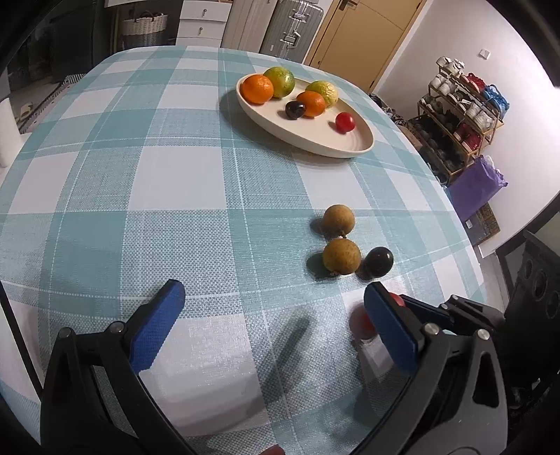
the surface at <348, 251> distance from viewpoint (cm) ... 15.9
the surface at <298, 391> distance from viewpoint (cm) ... 11.4
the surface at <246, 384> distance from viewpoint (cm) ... 10.9
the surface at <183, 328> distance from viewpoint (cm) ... 11.9
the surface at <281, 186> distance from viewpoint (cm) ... 21.7
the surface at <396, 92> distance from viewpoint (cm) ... 208.6
